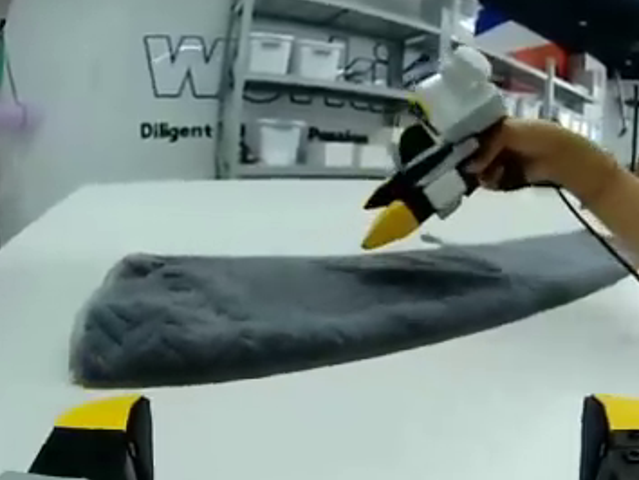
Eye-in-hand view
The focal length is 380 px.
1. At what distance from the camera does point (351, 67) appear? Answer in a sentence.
The z-distance from the camera to point (351, 67) is 2.96 m.
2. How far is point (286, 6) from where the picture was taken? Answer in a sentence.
In this image, the depth of point (286, 6) is roughly 2.24 m.
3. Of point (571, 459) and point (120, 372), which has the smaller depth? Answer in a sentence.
When point (571, 459) and point (120, 372) are compared by distance to the camera, the closer is point (571, 459).
